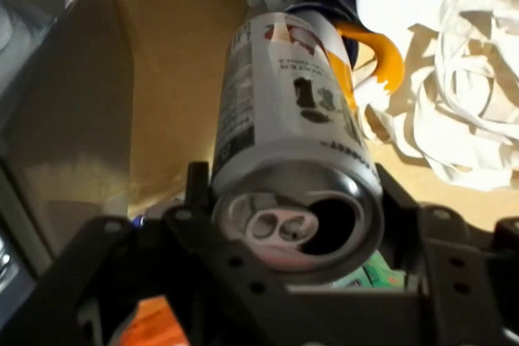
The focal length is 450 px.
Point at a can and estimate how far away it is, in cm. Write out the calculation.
Location: (296, 184)
Opposite edges: (214, 151), (364, 145)
Size in pixels = sqrt((364 - 214)^2 + (151 - 145)^2) = 150 px
True size ≈ 4.8 cm
Distance = focal length * true size / size in pixels = 450 * 4.8 / 150 = 14.4 cm
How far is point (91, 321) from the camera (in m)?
0.092
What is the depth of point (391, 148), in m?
0.575
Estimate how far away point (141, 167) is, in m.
0.562
